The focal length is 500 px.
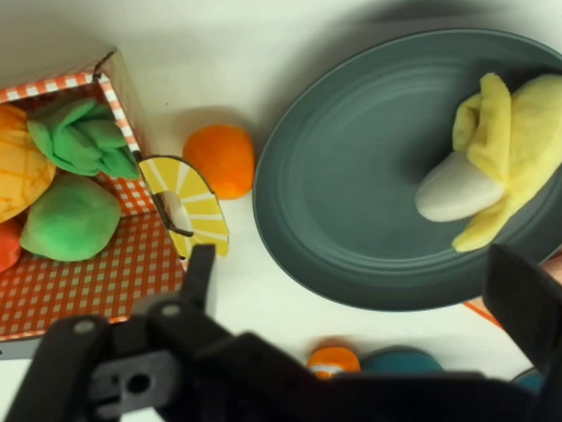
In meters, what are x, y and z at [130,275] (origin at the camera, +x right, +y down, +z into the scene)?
(-0.113, 0.048, 0.367)

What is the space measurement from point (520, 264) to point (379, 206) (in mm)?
279

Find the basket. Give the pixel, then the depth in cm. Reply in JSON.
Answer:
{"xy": [24, 304], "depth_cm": 36.7}

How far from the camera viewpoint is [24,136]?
0.307 m

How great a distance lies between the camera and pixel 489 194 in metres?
0.334

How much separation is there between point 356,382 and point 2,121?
289 millimetres

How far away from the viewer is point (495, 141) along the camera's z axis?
32.4 centimetres

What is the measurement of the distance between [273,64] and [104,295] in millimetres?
207

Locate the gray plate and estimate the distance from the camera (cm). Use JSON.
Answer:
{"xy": [351, 164], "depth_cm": 39.3}

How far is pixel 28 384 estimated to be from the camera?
0.090m

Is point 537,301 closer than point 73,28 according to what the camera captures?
Yes

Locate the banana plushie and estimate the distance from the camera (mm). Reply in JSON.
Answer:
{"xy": [544, 133], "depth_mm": 317}

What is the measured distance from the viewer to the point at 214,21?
321mm

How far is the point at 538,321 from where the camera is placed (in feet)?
0.443

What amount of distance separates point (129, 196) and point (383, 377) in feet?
1.091

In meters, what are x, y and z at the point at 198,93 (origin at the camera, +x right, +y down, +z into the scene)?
(-0.059, -0.084, 0.351)

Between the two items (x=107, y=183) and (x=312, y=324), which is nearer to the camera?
(x=107, y=183)

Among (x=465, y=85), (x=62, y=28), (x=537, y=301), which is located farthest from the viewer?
(x=465, y=85)

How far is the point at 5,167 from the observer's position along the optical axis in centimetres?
29.9

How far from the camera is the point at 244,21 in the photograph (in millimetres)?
322
